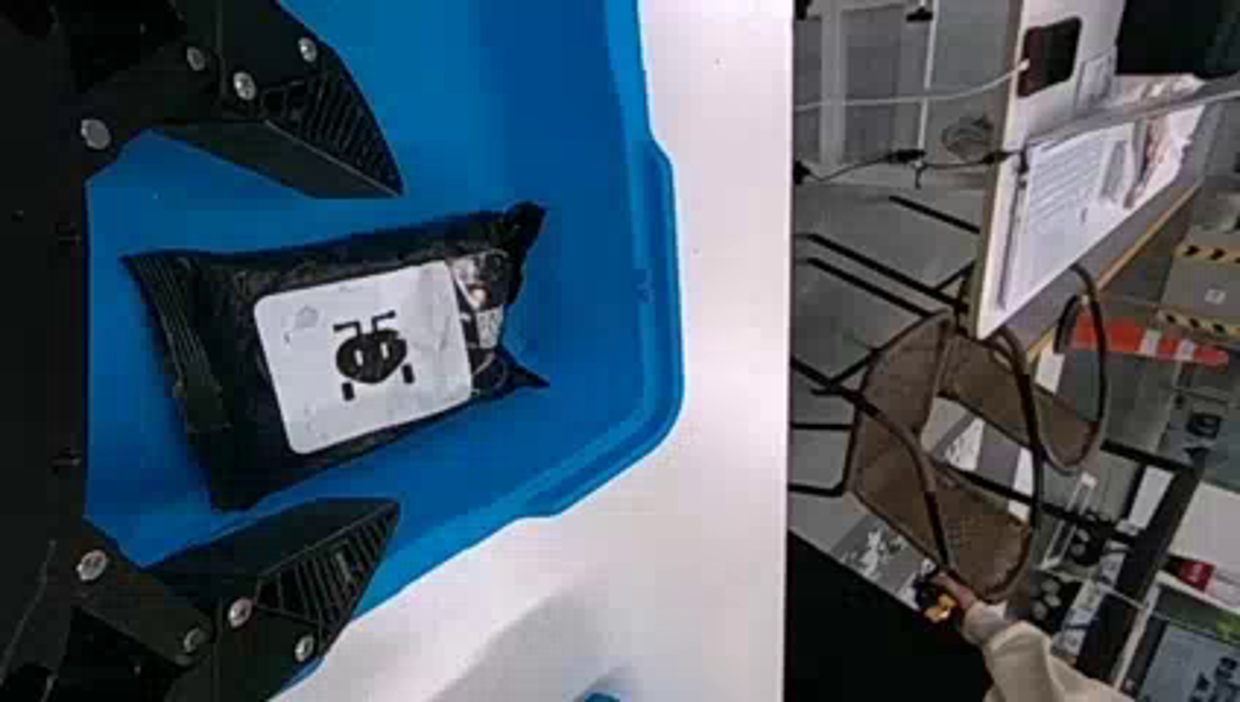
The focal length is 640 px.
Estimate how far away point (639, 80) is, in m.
0.22
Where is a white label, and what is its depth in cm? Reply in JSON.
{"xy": [308, 381], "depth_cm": 20.6}
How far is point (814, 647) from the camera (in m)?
1.09
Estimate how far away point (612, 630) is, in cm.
41.8
